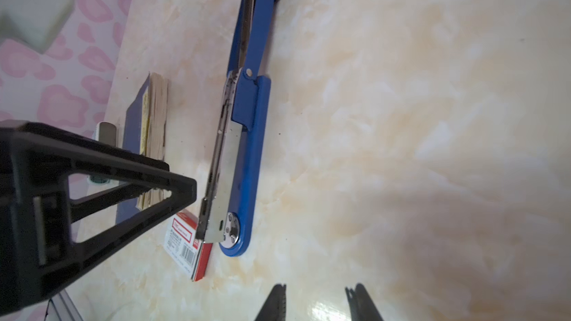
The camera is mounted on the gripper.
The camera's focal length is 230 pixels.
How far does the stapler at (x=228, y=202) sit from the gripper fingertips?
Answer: My estimate: 12.9 cm.
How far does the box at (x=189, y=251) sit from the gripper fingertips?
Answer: My estimate: 17.9 cm.
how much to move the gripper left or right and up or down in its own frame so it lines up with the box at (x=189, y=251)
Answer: It's 12.1 cm left and 8.2 cm down in the gripper's frame.
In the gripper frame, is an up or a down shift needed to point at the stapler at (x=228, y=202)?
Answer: Move down.
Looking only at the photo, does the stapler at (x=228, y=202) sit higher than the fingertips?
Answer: Yes.
